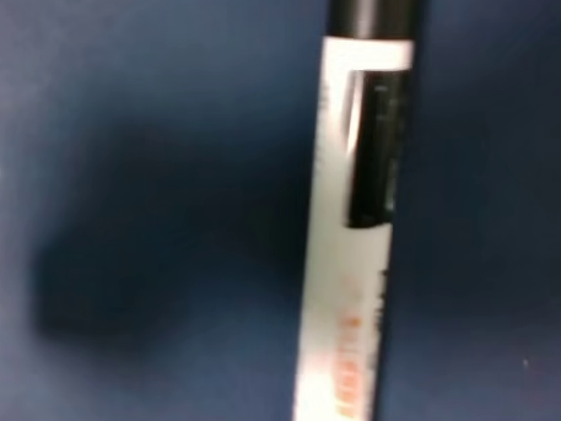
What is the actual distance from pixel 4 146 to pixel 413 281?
0.284ft

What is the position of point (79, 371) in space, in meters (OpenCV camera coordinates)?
(-0.042, 0.033, 0.154)

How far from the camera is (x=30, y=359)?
0.499 feet

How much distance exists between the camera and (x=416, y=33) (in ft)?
0.471

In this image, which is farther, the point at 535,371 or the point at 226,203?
the point at 535,371

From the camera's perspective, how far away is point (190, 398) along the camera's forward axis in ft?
0.522

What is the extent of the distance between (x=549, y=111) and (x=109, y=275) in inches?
3.68

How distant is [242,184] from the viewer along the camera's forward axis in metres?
0.147

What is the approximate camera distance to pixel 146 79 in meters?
0.139

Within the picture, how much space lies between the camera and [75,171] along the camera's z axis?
0.142 meters

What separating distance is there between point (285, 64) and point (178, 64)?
2.0 centimetres

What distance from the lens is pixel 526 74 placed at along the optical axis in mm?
149

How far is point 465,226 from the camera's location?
157 mm

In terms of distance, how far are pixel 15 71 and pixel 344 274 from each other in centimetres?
7.4

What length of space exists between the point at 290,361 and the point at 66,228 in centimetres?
5.4

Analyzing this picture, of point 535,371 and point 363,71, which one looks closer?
point 363,71

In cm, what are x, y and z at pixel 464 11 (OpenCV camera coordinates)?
(3.5, -3.8, 14.4)

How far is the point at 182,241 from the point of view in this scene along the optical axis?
14.9 cm

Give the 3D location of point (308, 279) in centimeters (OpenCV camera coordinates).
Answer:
(0.6, 1.4, 15.2)

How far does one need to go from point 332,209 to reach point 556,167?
0.047 metres

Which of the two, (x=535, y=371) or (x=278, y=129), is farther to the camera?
(x=535, y=371)
